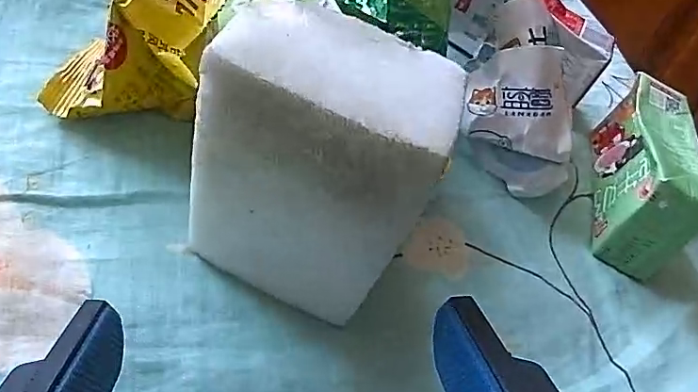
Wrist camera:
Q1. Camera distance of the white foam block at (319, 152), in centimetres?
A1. 10.5

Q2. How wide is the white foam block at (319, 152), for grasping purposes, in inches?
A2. 1.9

